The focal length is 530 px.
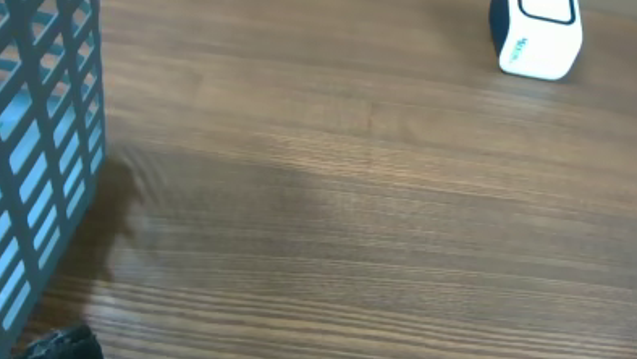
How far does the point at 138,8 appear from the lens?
558 millimetres

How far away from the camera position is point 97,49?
315 millimetres

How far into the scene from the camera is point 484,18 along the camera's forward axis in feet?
2.138

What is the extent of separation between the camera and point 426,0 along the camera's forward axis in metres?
0.655

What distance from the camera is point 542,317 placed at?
0.391 meters

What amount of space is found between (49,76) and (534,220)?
38.2 centimetres

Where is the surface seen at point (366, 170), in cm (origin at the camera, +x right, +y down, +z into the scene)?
(4.3, -0.8, 46.0)

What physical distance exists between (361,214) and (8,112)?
0.255 meters

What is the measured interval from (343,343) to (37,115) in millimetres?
228

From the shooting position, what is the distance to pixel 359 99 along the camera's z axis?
1.700 ft

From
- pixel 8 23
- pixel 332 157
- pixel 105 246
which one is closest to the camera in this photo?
pixel 8 23

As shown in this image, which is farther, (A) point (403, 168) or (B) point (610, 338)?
(A) point (403, 168)

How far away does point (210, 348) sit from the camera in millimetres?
346

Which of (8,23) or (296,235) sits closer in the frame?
(8,23)

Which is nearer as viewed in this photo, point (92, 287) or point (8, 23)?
point (8, 23)

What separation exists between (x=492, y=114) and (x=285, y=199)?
0.249m

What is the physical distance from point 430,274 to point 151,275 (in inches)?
7.97

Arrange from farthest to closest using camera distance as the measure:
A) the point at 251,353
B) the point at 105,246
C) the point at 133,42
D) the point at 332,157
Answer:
1. the point at 133,42
2. the point at 332,157
3. the point at 105,246
4. the point at 251,353

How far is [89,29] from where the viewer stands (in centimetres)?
29.2

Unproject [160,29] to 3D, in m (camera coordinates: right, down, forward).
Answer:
(-0.156, -0.150, 0.542)

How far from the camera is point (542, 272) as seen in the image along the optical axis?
0.417 m

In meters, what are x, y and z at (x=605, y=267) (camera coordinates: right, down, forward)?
(0.247, 0.076, 0.428)

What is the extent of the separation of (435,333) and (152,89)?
1.055ft
